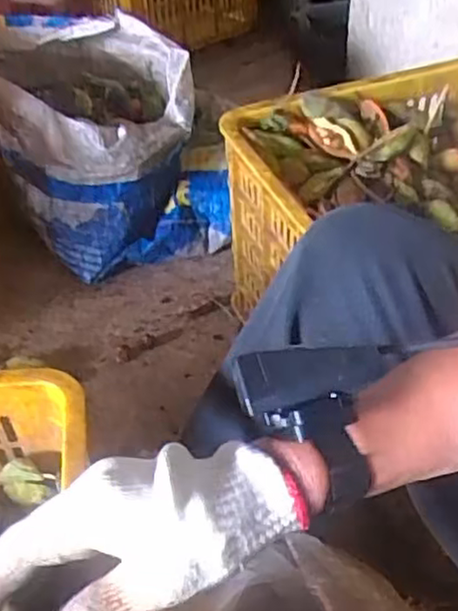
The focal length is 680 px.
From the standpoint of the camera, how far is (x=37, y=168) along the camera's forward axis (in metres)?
1.210

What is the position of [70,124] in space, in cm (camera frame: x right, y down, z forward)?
(-24.7, -27.5, 112.7)

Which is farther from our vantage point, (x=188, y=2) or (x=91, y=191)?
(x=188, y=2)

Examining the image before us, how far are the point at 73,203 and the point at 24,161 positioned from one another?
0.410 ft

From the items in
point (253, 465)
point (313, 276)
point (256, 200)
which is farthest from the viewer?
point (256, 200)

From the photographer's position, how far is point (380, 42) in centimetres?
159.2

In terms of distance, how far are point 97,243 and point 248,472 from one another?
3.116 ft

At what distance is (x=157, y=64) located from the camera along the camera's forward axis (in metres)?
1.305

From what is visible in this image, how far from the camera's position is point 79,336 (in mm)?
1147

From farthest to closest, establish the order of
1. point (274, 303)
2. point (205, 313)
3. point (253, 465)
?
point (205, 313), point (274, 303), point (253, 465)

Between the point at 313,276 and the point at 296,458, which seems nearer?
the point at 296,458

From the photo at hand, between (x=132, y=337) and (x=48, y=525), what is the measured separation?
82.1 cm

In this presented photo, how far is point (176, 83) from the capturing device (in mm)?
1245

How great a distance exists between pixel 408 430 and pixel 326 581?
26.7 centimetres

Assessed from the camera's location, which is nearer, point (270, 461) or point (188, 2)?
point (270, 461)

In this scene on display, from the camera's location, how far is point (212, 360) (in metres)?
1.074

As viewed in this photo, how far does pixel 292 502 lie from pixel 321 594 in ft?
0.905

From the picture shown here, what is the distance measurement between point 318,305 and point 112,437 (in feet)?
1.782

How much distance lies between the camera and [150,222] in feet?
4.069

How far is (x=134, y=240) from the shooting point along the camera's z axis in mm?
1232

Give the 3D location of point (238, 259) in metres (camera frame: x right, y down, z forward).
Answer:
(0.014, -0.067, 1.085)

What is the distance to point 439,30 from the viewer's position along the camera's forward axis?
132.7cm

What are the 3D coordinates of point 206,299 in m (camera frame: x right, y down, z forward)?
(-0.037, -0.006, 1.164)
